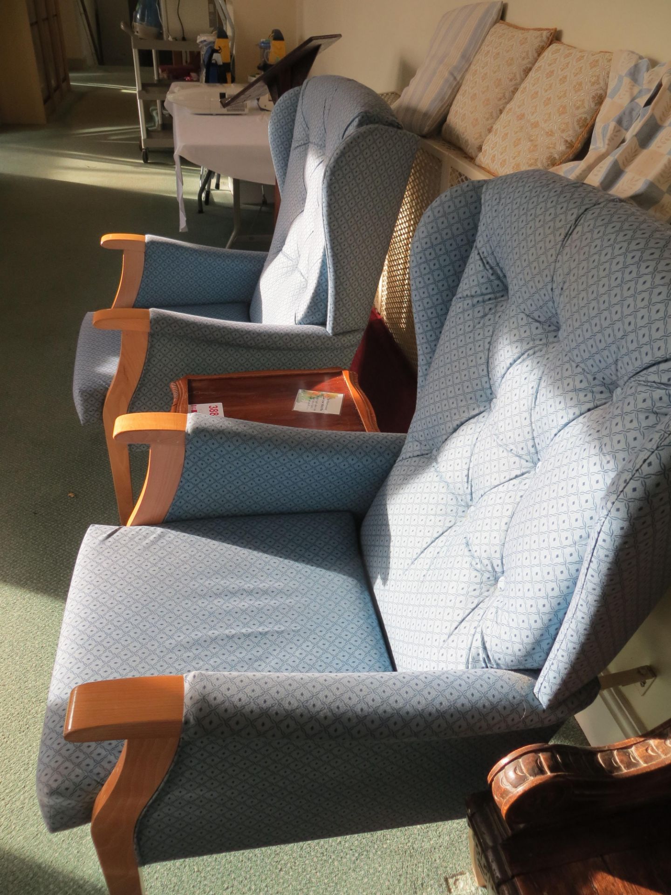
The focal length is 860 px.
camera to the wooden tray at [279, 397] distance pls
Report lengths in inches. 74.6 in
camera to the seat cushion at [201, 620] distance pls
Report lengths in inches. 55.5 in
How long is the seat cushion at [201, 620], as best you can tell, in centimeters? 57.3 cm
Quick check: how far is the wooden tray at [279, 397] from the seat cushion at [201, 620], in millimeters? 631 mm
